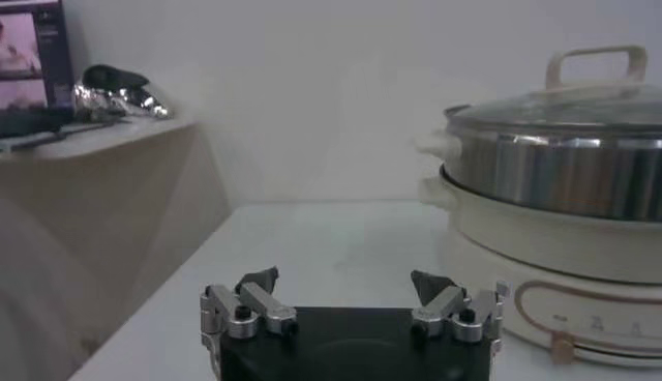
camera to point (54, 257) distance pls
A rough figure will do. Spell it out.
Eighty-two centimetres
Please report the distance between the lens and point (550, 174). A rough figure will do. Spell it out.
Twenty-six centimetres
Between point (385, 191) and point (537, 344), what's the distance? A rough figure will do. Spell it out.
Forty-three centimetres
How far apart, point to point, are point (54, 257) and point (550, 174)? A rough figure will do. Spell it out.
One hundred three centimetres
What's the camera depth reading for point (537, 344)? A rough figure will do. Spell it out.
Thirty-three centimetres
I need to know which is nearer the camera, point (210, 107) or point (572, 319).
Point (572, 319)
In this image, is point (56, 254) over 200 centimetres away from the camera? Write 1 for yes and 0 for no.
0
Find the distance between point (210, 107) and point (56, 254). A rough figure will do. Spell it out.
Fifty-five centimetres
